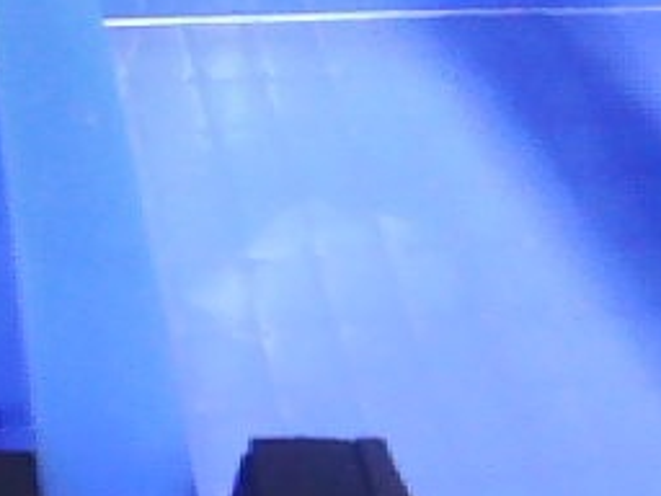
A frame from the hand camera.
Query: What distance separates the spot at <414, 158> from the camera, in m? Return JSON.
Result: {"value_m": 0.373}
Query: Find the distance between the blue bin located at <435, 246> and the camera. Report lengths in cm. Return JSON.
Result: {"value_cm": 35.5}
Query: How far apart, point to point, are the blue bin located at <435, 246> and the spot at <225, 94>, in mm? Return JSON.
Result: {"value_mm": 76}
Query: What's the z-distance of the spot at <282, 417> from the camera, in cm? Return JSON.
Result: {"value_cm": 31.2}
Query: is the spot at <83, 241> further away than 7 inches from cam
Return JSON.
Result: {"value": false}
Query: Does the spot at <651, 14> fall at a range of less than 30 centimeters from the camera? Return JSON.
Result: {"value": false}
